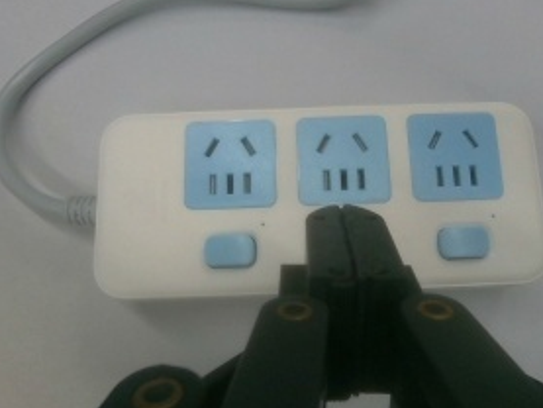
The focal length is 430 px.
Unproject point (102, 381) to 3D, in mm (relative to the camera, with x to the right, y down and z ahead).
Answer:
(-68, 72, 177)

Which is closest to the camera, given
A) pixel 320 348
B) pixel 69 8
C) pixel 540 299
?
pixel 320 348

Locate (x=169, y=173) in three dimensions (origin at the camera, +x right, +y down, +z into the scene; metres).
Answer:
(-0.038, -0.011, 0.162)

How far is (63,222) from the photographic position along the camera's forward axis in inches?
7.56

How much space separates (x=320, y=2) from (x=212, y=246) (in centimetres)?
12.9

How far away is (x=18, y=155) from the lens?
20.0 cm

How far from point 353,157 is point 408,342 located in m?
0.100

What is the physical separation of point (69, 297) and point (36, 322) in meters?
0.017

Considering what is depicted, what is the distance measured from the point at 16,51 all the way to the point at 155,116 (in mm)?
96

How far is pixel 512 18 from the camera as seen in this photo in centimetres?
19.9

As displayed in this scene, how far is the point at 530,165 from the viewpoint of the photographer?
152 millimetres

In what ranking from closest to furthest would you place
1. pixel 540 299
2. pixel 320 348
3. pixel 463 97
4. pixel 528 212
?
pixel 320 348 → pixel 528 212 → pixel 540 299 → pixel 463 97

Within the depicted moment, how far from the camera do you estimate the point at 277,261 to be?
0.152 metres

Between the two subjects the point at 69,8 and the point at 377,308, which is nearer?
the point at 377,308

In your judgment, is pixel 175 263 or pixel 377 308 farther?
pixel 175 263

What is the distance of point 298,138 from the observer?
16.1 centimetres

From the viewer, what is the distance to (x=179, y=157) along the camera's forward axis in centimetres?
16.3

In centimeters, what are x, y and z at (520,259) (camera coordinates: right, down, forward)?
(8.9, 2.0, 14.6)

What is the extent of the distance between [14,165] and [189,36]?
0.323 ft

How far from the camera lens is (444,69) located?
196mm

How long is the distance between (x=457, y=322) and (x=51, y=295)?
0.566ft

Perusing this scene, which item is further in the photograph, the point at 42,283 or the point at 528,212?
the point at 42,283

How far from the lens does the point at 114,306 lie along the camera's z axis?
183mm
